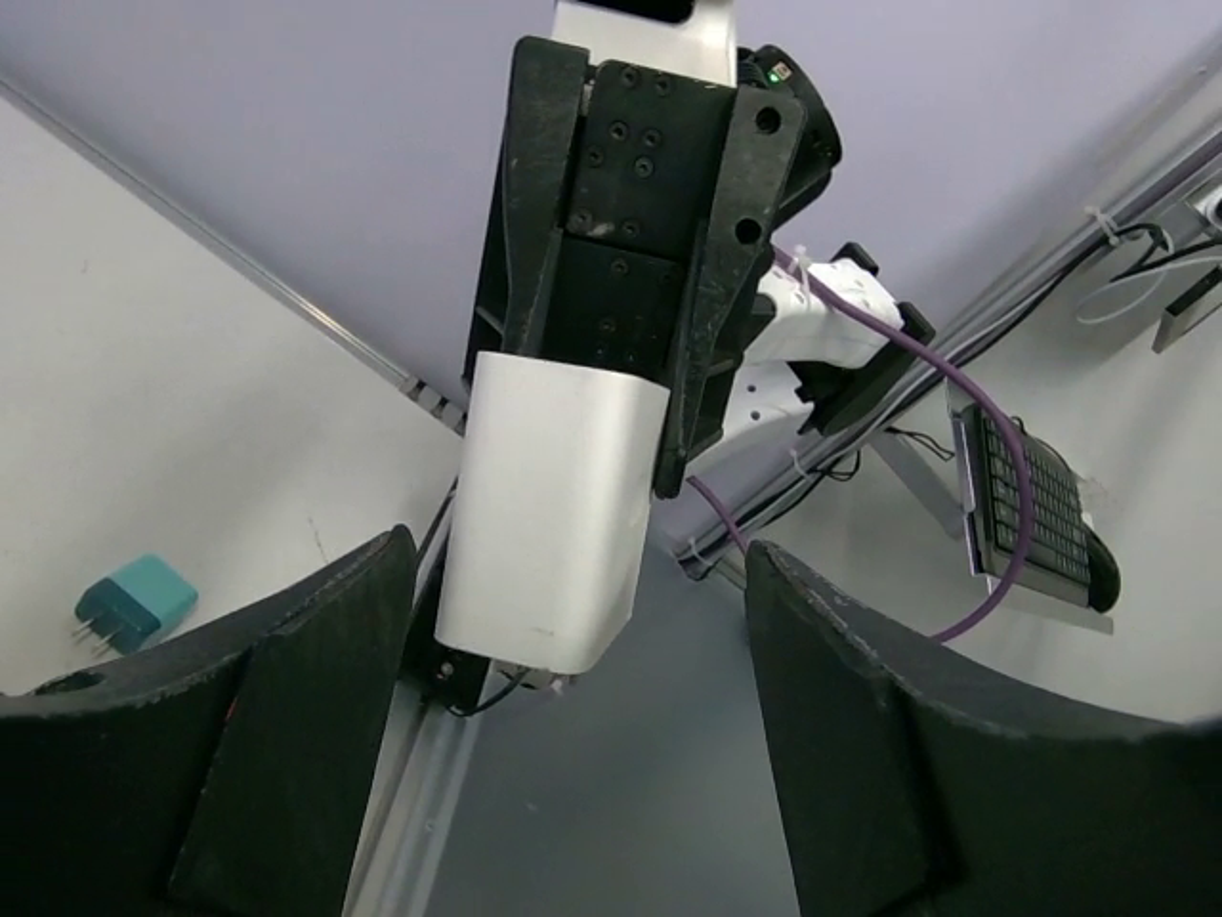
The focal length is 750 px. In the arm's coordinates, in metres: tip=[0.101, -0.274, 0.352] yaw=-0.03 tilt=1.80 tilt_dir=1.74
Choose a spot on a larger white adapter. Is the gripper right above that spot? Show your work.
Larger white adapter: at (562, 438)
Going straight down, the gripper lands at: (578, 552)
Offset right in the image ≈ -0.013 m
Offset up in the image ≈ 0.015 m
Image right, in the arm's axes = (cos(yaw), sin(yaw)) = (cos(-0.03), sin(-0.03)) = (1.000, -0.030)
Image up, in the arm's axes = (-sin(yaw), cos(yaw)) = (0.030, 1.000)
Move = offset right * image right + offset up * image up = -0.013 * (1.000, -0.030) + 0.015 * (0.030, 1.000) = (-0.013, 0.015) m
Target = tip + move = (0.101, -0.274) + (-0.013, 0.015) = (0.088, -0.259) m
Distance to move = sqrt((-0.013)^2 + 0.015^2) = 0.01985 m
Lined up (within 0.02 m)? 0.01985 < 0.02, so yes
